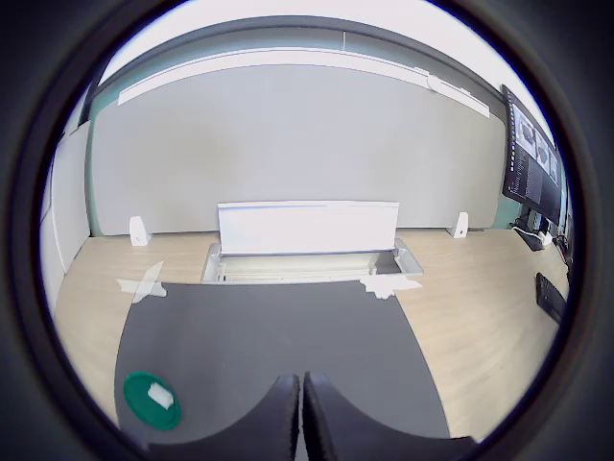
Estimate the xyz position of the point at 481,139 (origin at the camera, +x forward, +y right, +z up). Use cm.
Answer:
(42.9, 38.8, 22.3)

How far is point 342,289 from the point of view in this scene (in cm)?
38.2

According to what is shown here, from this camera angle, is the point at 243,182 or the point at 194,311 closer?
the point at 194,311

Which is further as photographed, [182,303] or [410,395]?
[182,303]

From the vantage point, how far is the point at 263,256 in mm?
478

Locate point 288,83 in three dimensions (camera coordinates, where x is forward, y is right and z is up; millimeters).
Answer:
(356, -34, 244)

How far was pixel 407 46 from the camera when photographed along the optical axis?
32.8 centimetres

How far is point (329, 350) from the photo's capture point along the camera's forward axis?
28.5cm

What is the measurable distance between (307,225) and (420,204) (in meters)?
0.23

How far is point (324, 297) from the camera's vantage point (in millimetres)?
365

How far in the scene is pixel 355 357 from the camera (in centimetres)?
27.4

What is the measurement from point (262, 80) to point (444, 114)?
1.125ft

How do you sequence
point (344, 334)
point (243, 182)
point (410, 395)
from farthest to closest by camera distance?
point (243, 182) > point (344, 334) > point (410, 395)

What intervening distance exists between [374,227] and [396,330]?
0.736 ft

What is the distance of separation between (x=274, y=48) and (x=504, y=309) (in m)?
0.59

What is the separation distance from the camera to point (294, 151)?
1.379 ft

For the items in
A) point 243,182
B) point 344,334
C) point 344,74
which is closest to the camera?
point 344,334

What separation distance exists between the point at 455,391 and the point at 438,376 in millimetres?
40

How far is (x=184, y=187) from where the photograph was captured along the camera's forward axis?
422 millimetres

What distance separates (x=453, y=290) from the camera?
0.38 m

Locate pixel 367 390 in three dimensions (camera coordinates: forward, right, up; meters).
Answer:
(0.232, 0.061, -0.160)

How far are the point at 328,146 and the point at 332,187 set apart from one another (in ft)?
0.24

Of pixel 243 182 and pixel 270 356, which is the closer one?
pixel 270 356
